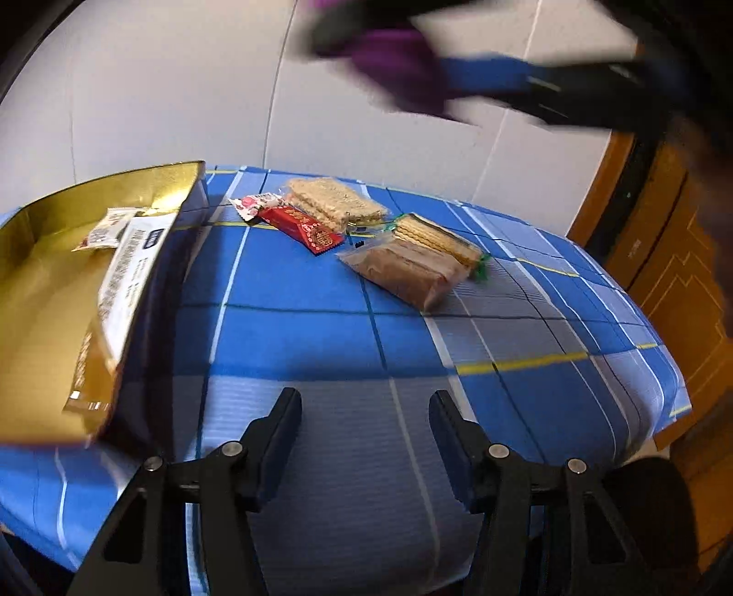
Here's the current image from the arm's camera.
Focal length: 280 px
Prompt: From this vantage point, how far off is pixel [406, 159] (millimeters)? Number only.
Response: 419

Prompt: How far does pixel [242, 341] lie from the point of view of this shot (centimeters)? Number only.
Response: 14.2

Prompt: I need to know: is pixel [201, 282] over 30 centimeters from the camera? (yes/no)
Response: no

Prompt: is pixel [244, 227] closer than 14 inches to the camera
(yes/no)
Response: yes

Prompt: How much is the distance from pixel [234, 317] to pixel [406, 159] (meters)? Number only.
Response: 0.405

